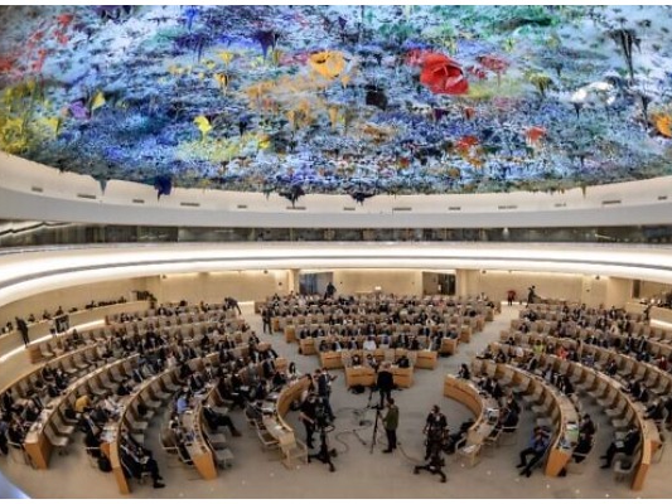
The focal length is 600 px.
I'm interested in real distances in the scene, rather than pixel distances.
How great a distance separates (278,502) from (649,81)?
11373 millimetres

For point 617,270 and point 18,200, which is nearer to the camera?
point 18,200

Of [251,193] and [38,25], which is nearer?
[38,25]

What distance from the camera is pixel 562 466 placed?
1009 centimetres

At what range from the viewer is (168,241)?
1042 inches

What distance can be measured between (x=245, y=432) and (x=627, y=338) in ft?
38.4

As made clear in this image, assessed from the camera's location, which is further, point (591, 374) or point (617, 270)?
point (617, 270)

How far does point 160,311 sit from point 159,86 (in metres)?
11.5

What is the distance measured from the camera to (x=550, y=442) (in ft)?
34.4

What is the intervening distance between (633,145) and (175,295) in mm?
20579

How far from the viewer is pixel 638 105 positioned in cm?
1412

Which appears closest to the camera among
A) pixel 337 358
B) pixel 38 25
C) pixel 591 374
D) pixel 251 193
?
pixel 38 25

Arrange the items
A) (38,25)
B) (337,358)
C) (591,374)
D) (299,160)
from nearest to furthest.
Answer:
(38,25), (591,374), (337,358), (299,160)

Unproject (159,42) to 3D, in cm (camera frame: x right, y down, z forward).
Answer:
(-334, -399, 1159)

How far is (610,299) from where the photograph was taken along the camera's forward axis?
25.4m

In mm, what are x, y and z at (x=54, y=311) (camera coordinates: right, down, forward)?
(-10555, 2258, 23271)

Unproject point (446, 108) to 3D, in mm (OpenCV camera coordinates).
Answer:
(3004, -3867, 15955)

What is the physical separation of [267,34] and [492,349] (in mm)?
10545

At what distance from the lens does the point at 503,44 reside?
37.9 feet

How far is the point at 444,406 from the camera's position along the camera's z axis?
47.1 ft

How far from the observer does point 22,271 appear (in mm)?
17156

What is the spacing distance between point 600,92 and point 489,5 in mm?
5151

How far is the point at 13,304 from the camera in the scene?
2125cm
